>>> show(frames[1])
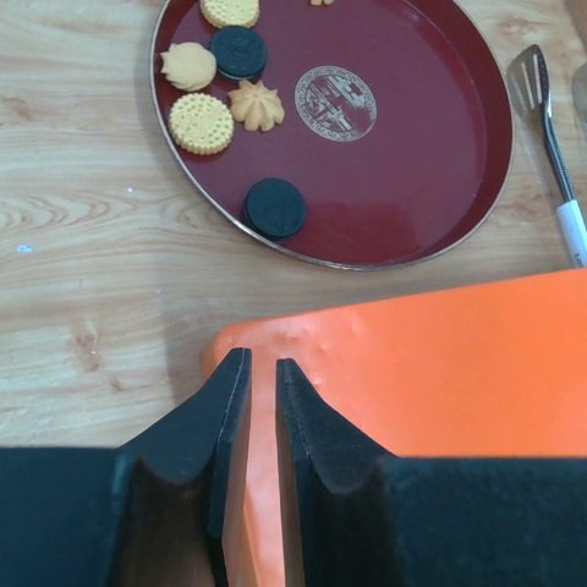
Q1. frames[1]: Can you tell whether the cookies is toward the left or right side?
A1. left

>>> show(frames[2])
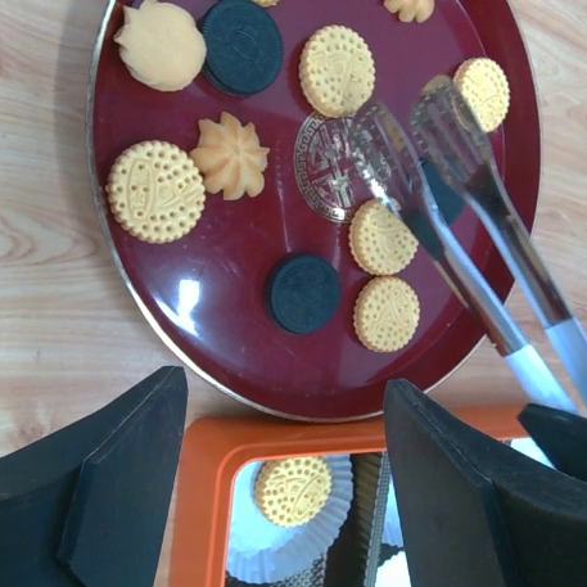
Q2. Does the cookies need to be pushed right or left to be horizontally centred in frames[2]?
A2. right

